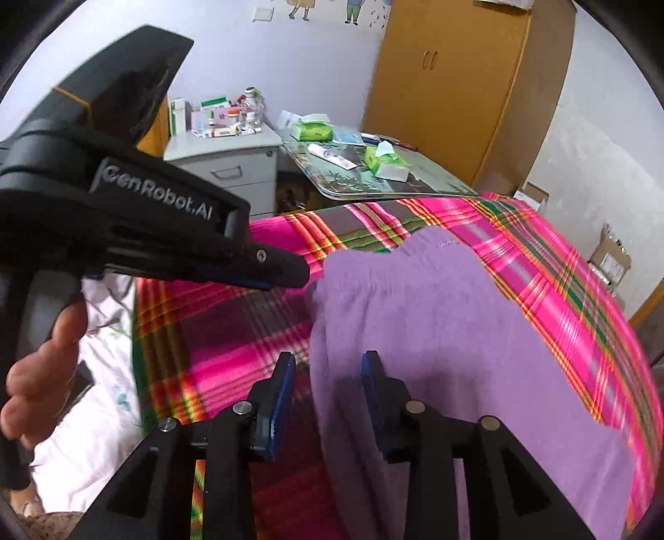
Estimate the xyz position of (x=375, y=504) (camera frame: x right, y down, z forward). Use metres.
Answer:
(0.022, 0.101, 0.089)

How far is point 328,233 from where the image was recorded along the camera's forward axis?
223 mm

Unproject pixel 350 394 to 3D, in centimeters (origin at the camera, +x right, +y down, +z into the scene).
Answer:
(1.1, 5.1, 12.0)

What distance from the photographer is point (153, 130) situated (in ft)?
2.219

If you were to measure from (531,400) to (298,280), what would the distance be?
0.568ft

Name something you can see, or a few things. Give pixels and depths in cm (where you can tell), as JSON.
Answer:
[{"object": "small folding table", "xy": [440, 187], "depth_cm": 70.1}, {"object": "wooden wardrobe", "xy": [457, 83]}]

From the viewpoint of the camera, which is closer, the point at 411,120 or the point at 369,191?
the point at 369,191

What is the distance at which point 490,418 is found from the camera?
0.214 feet

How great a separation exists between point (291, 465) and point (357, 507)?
40mm

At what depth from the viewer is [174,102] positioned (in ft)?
2.141

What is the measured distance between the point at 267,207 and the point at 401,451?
990 mm

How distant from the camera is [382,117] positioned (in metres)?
1.116

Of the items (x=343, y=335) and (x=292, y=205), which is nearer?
(x=343, y=335)

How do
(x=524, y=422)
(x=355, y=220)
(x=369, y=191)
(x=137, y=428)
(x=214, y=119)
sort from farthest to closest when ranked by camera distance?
(x=214, y=119) > (x=369, y=191) > (x=137, y=428) > (x=355, y=220) > (x=524, y=422)

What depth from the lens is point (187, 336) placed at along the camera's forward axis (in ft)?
0.460

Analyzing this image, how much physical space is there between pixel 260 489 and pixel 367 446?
2.26 inches

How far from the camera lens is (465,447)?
2.40 inches

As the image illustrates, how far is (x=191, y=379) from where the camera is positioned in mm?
124
